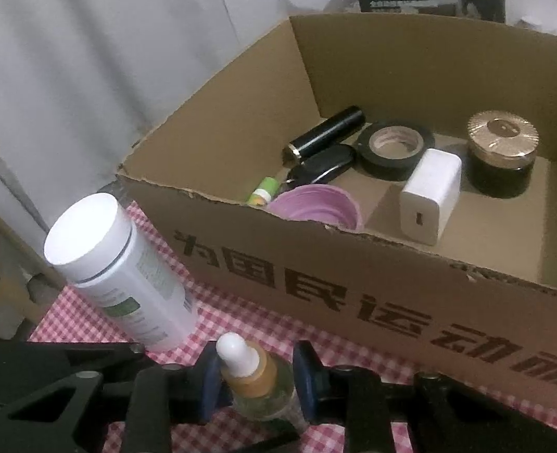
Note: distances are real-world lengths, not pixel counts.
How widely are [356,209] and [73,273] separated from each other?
18.0 centimetres

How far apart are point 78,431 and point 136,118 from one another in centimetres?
136.5

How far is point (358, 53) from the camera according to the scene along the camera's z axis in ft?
1.00

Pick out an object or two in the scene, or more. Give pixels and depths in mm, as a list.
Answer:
- white charger (431, 197): 226 mm
- black tube (327, 133): 333 mm
- curtain (26, 59): 857 mm
- gold lid (502, 151): 235 mm
- box (365, 297): 166 mm
- pink bowl (315, 209): 288 mm

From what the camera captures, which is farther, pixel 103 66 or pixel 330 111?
pixel 103 66

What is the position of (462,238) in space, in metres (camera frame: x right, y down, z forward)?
(0.126, 0.006, 0.248)

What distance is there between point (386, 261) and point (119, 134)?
1.26m

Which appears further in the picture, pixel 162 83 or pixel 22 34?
pixel 162 83

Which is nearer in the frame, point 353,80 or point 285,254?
point 285,254

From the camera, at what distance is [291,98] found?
334 millimetres

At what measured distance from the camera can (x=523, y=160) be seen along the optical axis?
9.08 inches

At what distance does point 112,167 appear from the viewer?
1238 millimetres

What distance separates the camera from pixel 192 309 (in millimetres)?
259

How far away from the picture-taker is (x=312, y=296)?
0.643 feet

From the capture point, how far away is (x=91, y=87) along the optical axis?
1.07 m

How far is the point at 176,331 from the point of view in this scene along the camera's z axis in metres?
0.24

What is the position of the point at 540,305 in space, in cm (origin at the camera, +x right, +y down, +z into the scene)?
(8.6, 2.4, 10.5)

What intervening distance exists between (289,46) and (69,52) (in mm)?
970
